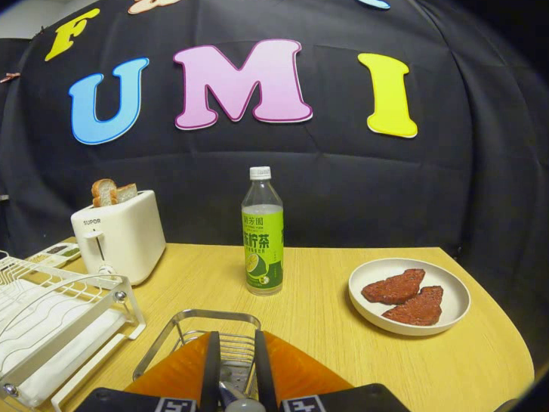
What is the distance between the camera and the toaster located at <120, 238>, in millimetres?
334 millimetres
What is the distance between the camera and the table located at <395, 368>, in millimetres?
187 millimetres
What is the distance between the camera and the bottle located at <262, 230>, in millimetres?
330 millimetres
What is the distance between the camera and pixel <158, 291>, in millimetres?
356 millimetres
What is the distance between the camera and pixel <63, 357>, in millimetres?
152 millimetres
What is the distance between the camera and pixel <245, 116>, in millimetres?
568 millimetres
